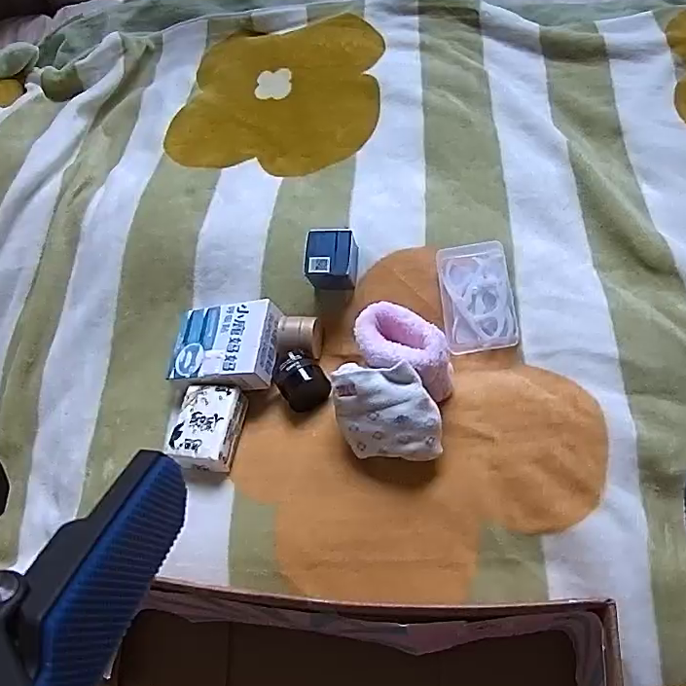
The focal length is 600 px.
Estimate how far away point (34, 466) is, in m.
0.412
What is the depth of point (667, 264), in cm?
46.1
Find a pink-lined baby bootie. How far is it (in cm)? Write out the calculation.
Location: (389, 334)
Endpoints: (356, 319), (451, 371)
Apparent size = sqrt((451 - 356)^2 + (371 - 319)^2) = 108 px
Actual size ≈ 7.6 cm
Distance from the camera = focal length * actual size / apparent size = 600 * 7.6 / 108 = 42.2 cm
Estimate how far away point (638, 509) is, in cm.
34.7
